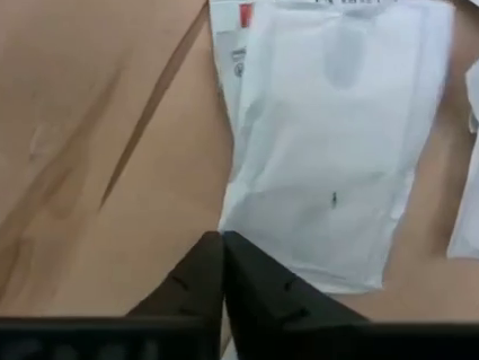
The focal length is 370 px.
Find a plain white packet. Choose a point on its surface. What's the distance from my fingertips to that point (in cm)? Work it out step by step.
Where the fingertips would meet: at (220, 246), depth: about 11.0 cm
Plain white packet: at (343, 84), depth: about 10.3 cm
Forward = object depth - fingertip depth = 10.3 - 11.0 = -0.7 cm
Right of the fingertips: about 3.4 cm
Down from the fingertips: about -4.7 cm
Total distance = sqrt(forward^2 + right^2 + down^2) = sqrt((-0.7)^2 + 3.4^2 + (-4.7)^2) = 5.8 cm
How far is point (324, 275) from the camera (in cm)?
11.2
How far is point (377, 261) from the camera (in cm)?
11.3
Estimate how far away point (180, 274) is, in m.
0.08
